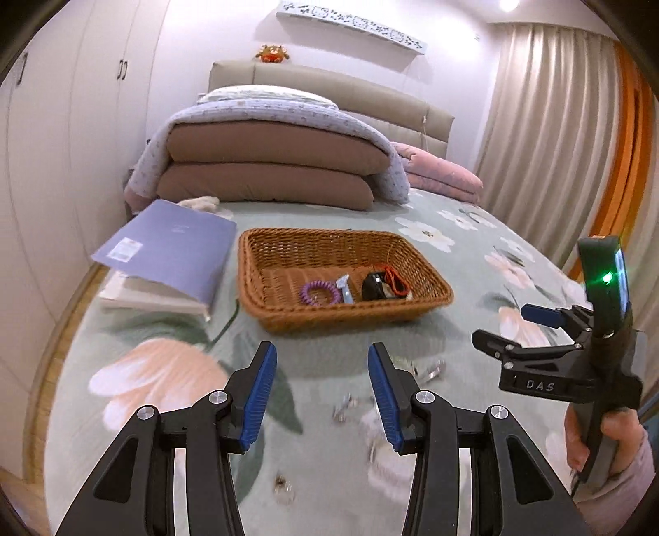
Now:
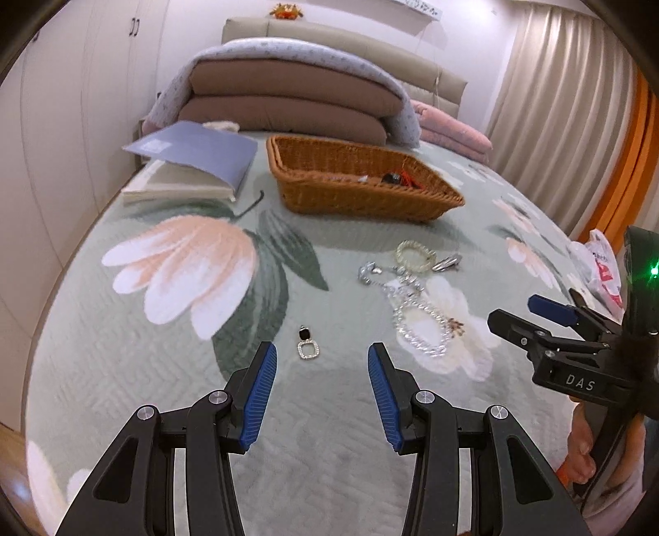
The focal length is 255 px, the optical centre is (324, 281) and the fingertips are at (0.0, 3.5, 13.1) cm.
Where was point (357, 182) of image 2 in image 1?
[335, 299]
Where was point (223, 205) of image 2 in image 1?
[198, 325]
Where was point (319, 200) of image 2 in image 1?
[294, 324]
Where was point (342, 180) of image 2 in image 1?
[318, 305]
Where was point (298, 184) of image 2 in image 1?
[271, 319]
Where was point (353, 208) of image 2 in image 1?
[332, 321]
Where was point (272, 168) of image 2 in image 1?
[240, 296]
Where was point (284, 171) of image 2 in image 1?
[255, 304]
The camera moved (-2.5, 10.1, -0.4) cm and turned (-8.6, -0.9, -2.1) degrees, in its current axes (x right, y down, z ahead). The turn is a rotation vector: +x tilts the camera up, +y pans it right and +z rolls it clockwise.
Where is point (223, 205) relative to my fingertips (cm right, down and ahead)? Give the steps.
Same point in image 1: (198, 325)
Lens distortion: too large to triangulate
Depth ~ 29.5 cm
Right of the camera ~ -12.7 cm
Down from the camera ~ -9.6 cm
Offset = (right, down, depth) - fingertips = (-12.7, -9.6, 29.5) - (0.0, 3.5, 13.1) = (-12.7, -13.1, 16.4) cm
Between the fingers? no
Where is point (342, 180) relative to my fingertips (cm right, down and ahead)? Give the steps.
Same point in image 1: (318, 305)
Lens distortion: too large to triangulate
Depth ~ 26.7 cm
Right of the camera ~ 2.1 cm
Down from the camera ~ -11.3 cm
Offset = (right, down, depth) - fingertips = (2.1, -11.3, 26.7) - (0.0, 3.5, 13.1) = (2.1, -14.8, 13.6) cm
Between the fingers? no
